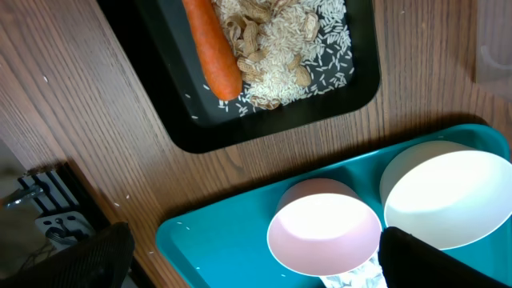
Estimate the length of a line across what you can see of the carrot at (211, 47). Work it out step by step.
True size ≈ 2.6 cm
Endpoints: (198, 53), (227, 42)
Apparent size = √((227 − 198)² + (53 − 42)²) = 31 px
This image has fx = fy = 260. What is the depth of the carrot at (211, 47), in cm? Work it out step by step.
Distance from the camera = focal length × true size ÷ apparent size = 260 × 2.6 ÷ 31 = 21.8 cm
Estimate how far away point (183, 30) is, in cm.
23.0
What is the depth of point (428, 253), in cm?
7.2
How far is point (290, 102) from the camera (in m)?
0.254
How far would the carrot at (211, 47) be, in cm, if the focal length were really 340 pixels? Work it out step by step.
Distance from the camera = focal length × true size ÷ apparent size = 340 × 2.6 ÷ 31 = 28.5 cm
